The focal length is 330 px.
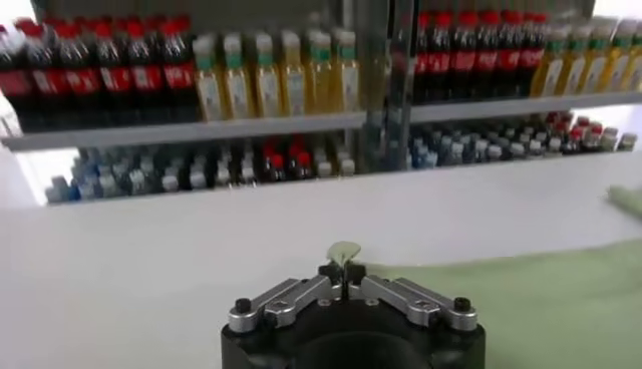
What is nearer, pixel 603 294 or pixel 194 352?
pixel 194 352

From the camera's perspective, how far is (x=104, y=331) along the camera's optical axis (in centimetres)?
21.2

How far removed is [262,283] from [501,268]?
0.185 meters

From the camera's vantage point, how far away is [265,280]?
25.0 centimetres

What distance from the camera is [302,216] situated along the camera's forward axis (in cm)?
32.4

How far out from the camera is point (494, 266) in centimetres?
25.9

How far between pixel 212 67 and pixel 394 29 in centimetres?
44.2

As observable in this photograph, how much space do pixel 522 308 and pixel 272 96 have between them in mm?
757

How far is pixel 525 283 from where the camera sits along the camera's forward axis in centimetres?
24.4

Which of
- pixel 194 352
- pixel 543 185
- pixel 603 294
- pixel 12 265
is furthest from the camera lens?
pixel 543 185

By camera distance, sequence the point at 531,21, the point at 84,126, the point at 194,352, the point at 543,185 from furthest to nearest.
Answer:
1. the point at 531,21
2. the point at 84,126
3. the point at 543,185
4. the point at 194,352

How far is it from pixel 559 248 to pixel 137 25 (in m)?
0.909

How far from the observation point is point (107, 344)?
0.203m

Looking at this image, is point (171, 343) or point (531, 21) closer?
point (171, 343)

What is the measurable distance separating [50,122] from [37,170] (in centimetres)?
81.7

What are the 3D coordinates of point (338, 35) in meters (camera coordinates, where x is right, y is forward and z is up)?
(0.045, 0.855, 0.399)

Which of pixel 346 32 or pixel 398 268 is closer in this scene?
pixel 398 268

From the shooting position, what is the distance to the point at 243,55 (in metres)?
0.835

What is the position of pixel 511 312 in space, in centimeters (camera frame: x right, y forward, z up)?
(12.9, 22.2, -8.3)

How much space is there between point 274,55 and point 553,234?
752 mm

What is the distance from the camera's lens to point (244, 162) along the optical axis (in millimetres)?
981

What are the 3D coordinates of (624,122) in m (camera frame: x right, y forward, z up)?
(1.519, 1.643, 0.335)

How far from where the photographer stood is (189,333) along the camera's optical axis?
0.209 m
